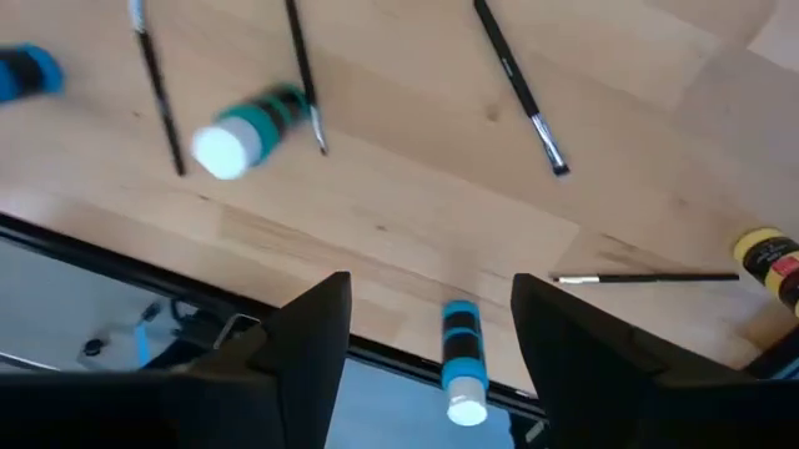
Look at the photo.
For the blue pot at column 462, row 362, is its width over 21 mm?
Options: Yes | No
Yes
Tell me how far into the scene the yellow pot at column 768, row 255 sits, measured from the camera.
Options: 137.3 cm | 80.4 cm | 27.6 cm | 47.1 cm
27.6 cm
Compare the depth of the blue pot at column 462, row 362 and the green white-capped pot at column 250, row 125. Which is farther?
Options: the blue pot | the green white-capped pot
the blue pot
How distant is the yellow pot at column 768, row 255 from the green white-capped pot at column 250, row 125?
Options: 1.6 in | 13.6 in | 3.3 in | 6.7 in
13.6 in
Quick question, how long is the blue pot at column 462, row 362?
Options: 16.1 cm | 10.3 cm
10.3 cm
